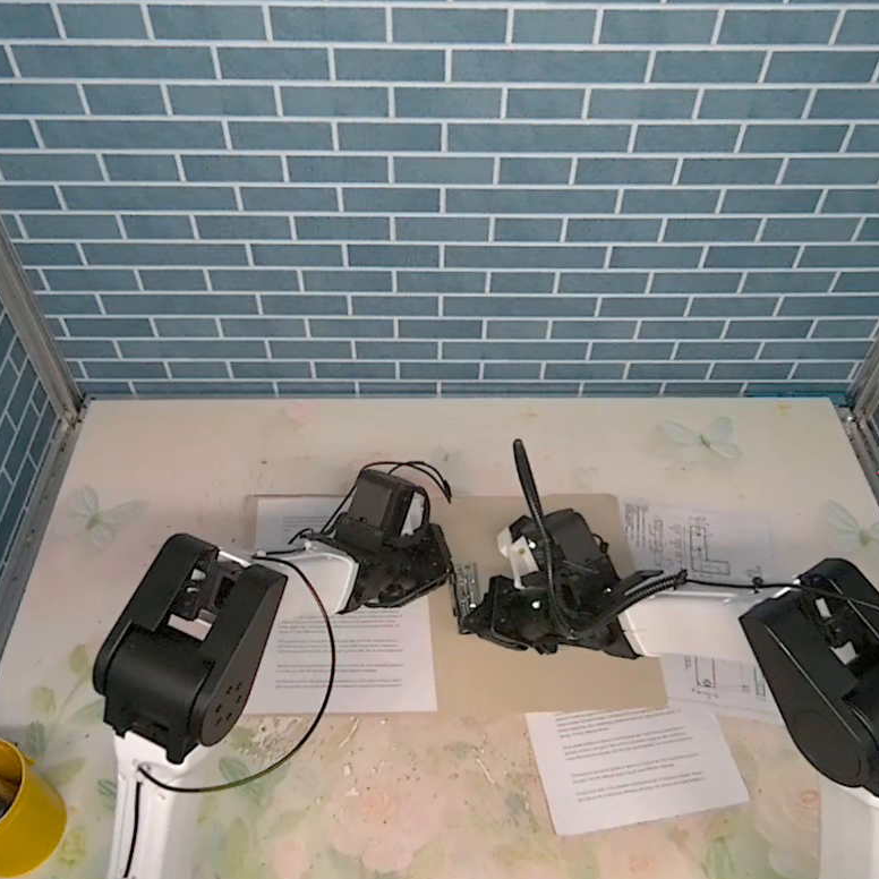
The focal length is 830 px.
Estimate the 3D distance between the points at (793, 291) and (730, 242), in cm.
13.4
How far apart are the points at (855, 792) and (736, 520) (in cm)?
59.2
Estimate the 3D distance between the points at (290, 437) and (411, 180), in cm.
40.5
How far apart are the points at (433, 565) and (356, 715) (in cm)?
18.6
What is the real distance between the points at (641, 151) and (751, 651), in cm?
65.0
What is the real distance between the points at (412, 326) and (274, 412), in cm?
24.4
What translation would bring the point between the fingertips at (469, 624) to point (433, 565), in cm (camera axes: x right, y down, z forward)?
-4.3, -7.5, -4.5
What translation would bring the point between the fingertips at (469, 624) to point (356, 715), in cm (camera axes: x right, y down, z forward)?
-12.8, 9.0, -6.0
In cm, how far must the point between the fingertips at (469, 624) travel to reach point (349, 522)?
22.4
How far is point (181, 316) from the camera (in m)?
1.166
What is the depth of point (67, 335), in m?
1.196
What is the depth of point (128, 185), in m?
1.013
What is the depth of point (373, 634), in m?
0.981
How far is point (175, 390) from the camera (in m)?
1.288
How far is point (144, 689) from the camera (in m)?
0.559
